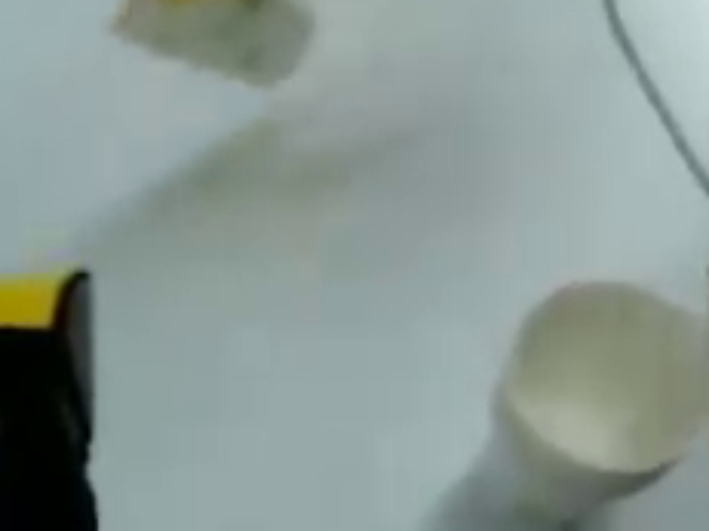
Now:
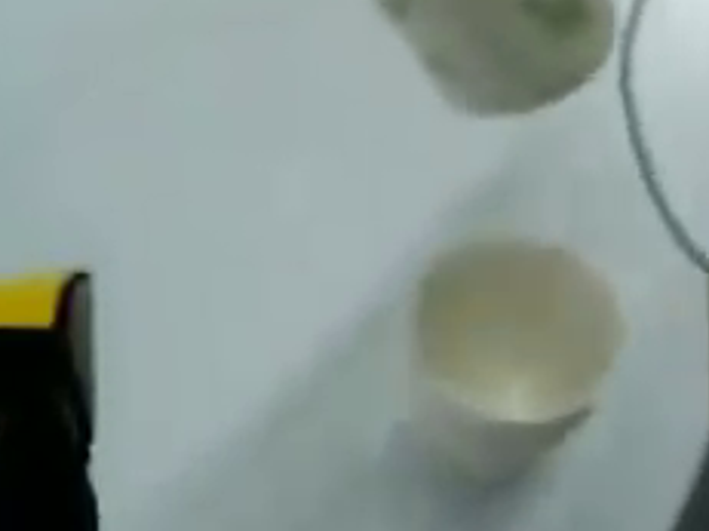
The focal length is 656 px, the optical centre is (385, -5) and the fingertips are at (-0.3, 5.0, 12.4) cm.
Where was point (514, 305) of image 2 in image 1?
[607, 353]
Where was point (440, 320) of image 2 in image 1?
[531, 367]
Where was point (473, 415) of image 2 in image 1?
[558, 460]
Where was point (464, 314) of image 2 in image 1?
[555, 360]
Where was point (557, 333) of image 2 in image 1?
[652, 381]
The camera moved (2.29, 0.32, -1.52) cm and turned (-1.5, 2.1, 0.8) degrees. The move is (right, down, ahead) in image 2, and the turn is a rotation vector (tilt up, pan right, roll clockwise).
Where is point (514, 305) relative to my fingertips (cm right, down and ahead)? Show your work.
Same point in image 1: (607, 353)
Lens distortion: too large to triangulate
Depth by eye ≈ 20.6 cm
Right of the camera ≈ 4.4 cm
Down from the camera ≈ 10.7 cm
From the fingertips = (right, down, depth) - fingertips = (4.4, 10.7, 20.6) - (-0.3, 5.0, 12.4) = (4.7, 5.7, 8.2) cm
If I closed now, would that point be between the fingertips? no
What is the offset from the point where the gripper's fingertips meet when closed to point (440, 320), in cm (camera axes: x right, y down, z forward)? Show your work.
Same point in image 1: (531, 367)
Lens distortion: too large to triangulate
Depth by eye ≈ 19.9 cm
Right of the camera ≈ 1.8 cm
Down from the camera ≈ 10.8 cm
From the fingertips = (right, down, depth) - fingertips = (1.8, 10.8, 19.9) - (-0.3, 5.0, 12.4) = (2.1, 5.8, 7.5) cm
If I closed now, would that point be between the fingertips? no
